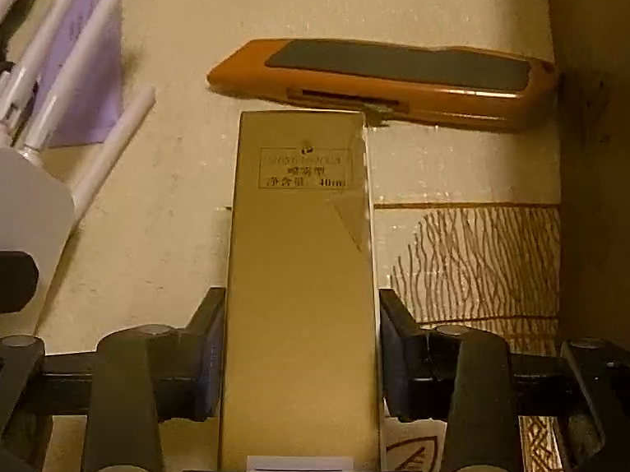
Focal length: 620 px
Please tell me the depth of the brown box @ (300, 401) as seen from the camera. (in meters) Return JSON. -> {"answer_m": 0.113}
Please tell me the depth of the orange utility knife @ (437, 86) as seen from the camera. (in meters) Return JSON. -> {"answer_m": 0.238}
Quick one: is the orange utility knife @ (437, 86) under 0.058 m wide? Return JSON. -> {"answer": true}
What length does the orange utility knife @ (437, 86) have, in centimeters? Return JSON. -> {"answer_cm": 13.6}
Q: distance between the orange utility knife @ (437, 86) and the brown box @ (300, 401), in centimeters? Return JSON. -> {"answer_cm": 15.5}
